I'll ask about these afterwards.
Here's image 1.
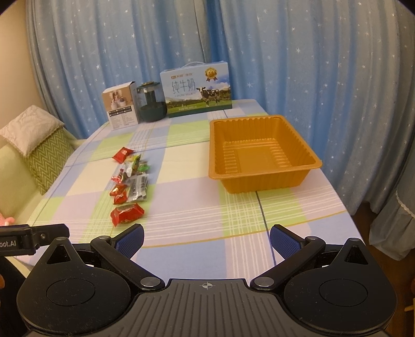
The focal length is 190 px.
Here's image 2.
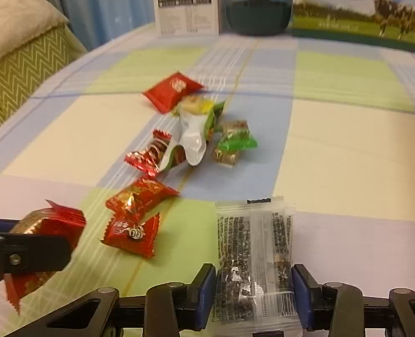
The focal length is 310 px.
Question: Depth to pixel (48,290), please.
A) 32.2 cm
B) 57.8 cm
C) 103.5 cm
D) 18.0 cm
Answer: D

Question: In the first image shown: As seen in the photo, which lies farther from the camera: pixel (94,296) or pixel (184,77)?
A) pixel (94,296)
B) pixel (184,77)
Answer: B

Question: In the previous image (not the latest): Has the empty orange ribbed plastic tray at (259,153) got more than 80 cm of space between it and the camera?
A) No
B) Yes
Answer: A

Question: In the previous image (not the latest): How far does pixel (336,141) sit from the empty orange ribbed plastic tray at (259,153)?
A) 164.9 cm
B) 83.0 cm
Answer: B

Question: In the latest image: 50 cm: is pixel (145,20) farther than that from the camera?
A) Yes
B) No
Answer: A

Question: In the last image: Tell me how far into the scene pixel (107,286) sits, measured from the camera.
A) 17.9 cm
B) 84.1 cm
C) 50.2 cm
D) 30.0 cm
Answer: A

